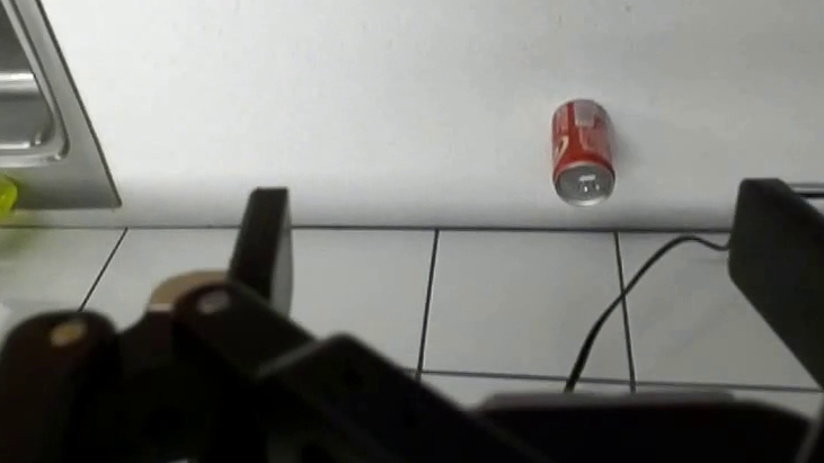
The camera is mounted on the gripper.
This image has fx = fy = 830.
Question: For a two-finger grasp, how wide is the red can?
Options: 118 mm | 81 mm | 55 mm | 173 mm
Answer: 55 mm

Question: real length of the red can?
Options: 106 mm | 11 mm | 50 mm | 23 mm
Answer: 106 mm

